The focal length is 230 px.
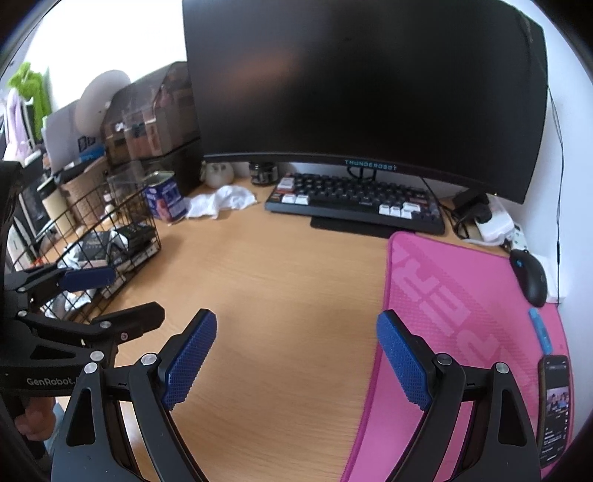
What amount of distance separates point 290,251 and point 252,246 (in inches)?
2.33

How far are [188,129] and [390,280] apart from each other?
506 mm

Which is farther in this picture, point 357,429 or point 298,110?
point 298,110

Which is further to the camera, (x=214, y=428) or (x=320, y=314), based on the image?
(x=320, y=314)

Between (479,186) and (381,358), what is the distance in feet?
0.910

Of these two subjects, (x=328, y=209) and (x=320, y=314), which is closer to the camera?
(x=320, y=314)

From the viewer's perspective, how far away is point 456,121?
0.204m

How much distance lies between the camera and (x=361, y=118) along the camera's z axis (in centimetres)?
25.0

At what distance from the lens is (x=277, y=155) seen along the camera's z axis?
32.0 centimetres

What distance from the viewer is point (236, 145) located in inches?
12.80

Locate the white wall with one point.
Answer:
(111, 45)

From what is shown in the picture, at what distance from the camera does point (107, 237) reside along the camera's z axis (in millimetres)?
251

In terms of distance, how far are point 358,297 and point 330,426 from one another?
146 millimetres

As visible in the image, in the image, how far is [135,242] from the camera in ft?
0.914

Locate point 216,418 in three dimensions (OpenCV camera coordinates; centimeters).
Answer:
(-7.1, 15.0, 15.4)

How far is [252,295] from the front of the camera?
0.861 feet

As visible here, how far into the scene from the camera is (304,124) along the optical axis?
0.278 meters

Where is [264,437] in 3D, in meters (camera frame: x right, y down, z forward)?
(-0.026, 0.157, 0.142)
